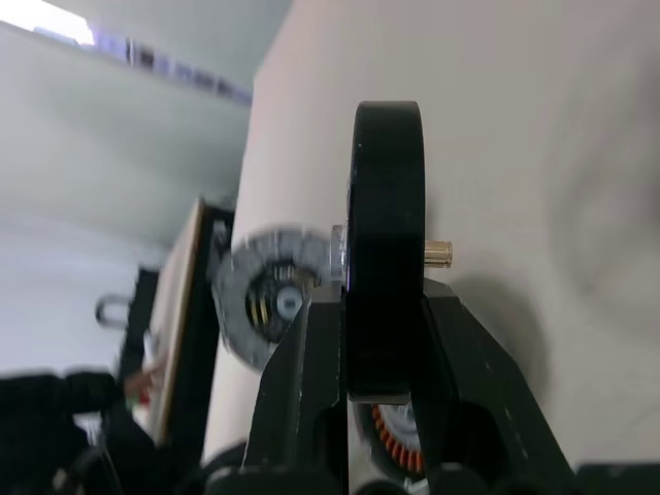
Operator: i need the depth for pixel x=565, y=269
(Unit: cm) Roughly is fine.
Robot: Maybe 17 cm.
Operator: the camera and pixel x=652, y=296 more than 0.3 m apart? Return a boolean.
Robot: False
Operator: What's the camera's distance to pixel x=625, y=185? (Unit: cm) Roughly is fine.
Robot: Depth: 16 cm.
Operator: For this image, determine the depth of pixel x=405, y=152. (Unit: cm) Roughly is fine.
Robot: Looks like 8 cm.
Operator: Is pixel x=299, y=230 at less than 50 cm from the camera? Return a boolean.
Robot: True
